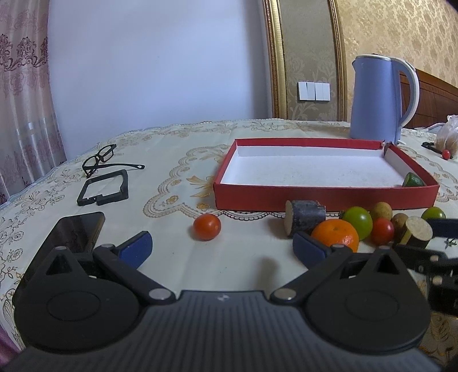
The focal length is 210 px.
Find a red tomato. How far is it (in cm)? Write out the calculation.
Location: (207, 225)
Edge pixels: (195, 232), (219, 220)
Size in pixels = √((219 − 195)² + (232 − 220)²) = 27 px
Actual size ≈ 2.7 cm
Depth = focal length × actual size / size in pixels = 210 × 2.7 / 27 = 21.0 cm
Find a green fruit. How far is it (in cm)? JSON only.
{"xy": [358, 217], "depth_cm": 16.7}
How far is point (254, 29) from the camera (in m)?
0.85
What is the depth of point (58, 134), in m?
0.98
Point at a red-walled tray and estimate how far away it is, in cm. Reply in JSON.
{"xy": [261, 173], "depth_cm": 33.0}
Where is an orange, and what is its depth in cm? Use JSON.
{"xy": [331, 231], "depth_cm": 15.3}
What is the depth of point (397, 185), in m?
0.25
